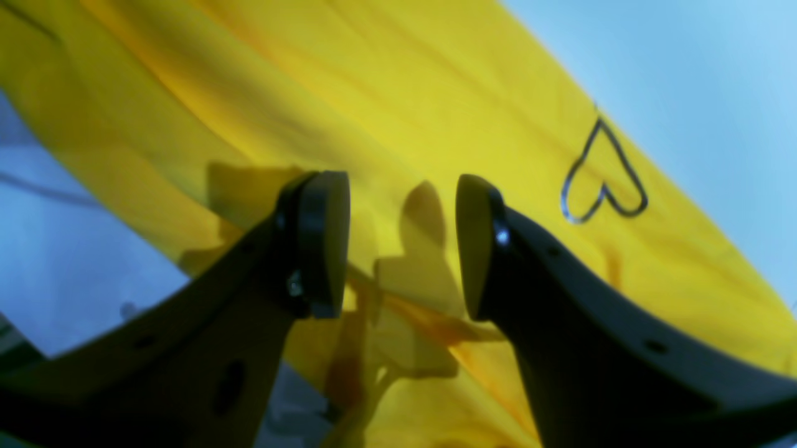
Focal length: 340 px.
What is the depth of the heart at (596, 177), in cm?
16.6
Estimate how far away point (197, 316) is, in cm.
5.9
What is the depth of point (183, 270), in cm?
16.3
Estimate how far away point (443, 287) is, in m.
0.17
